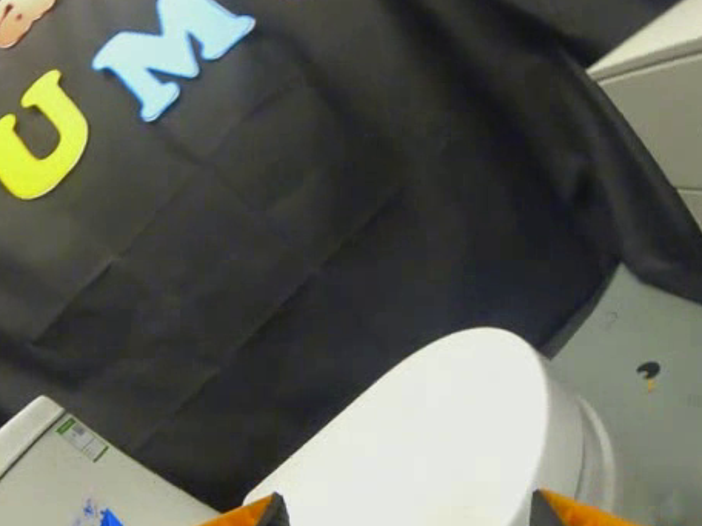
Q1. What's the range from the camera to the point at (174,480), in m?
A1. 1.114

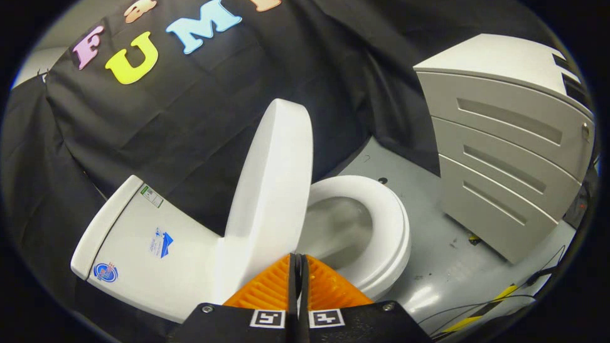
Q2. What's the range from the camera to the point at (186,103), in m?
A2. 0.873

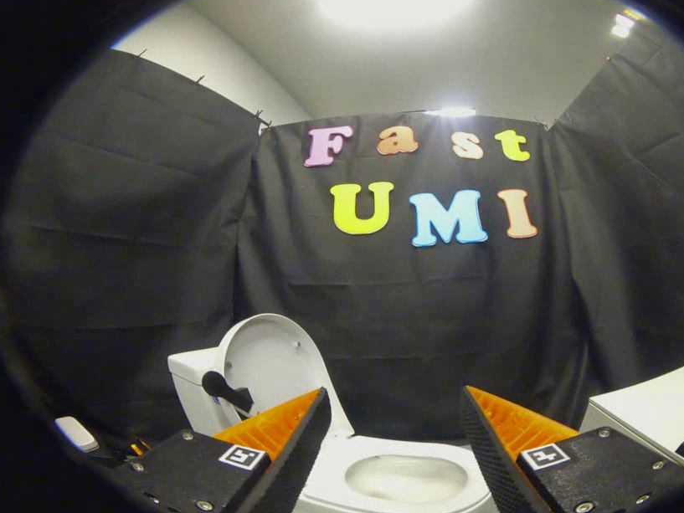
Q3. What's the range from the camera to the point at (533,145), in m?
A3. 1.297

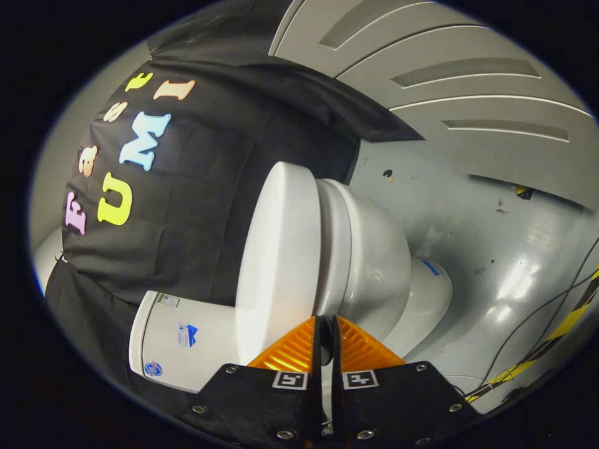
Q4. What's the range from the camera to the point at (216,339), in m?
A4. 0.398

